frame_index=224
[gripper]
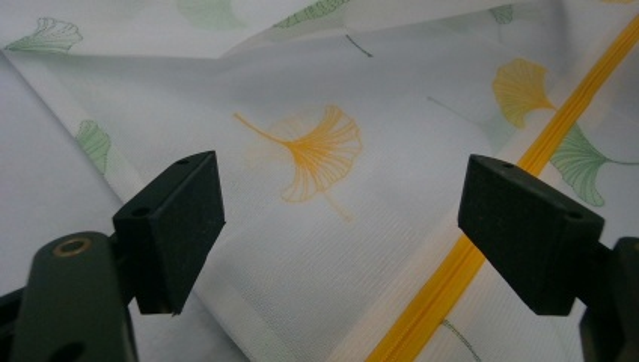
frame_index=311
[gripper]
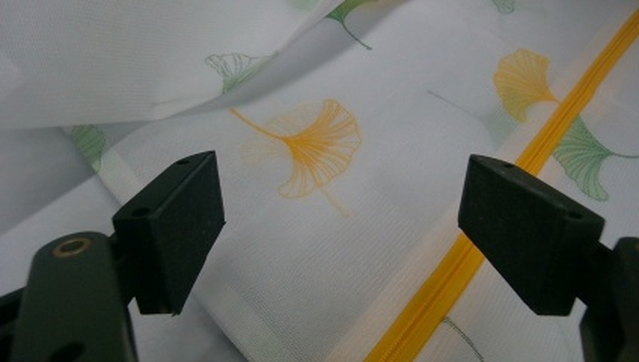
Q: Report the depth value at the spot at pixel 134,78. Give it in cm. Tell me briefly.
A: The depth is 15.9 cm.
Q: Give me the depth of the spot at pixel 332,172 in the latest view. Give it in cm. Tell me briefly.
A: The camera is 14.1 cm from the spot at pixel 332,172 in the latest view.
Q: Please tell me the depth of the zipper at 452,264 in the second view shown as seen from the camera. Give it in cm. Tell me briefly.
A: Approximately 12.5 cm.
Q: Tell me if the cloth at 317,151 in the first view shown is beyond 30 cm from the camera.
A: No
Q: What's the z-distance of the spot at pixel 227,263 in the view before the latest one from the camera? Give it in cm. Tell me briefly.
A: The depth is 12.0 cm.
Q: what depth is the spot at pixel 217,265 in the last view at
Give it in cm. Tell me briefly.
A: I'd estimate 11.7 cm.
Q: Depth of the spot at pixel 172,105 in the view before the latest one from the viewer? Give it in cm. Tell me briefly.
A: About 15.5 cm from the camera.
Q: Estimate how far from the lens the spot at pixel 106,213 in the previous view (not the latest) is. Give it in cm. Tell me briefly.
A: I'd estimate 12.6 cm.
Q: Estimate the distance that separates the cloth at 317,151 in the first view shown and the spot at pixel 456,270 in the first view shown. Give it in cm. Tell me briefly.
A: About 7.6 cm.
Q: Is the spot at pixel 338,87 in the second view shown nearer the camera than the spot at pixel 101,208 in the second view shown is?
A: No
